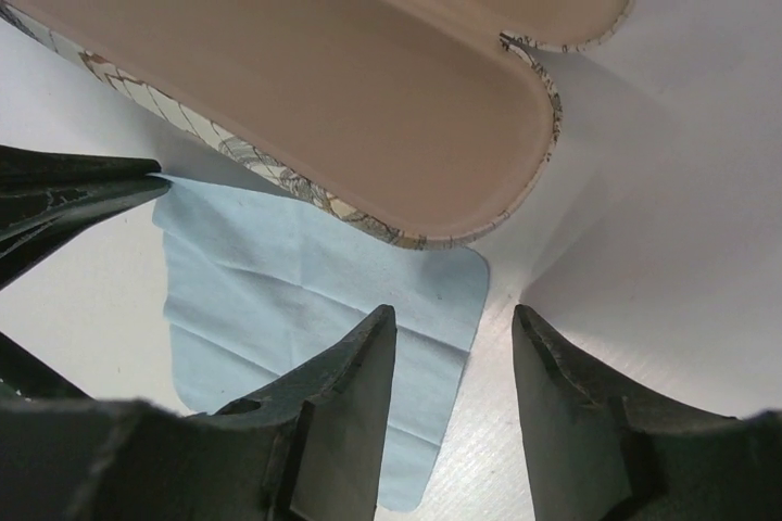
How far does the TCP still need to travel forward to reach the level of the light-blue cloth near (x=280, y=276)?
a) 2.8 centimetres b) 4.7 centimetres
a
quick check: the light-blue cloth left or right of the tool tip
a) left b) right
a
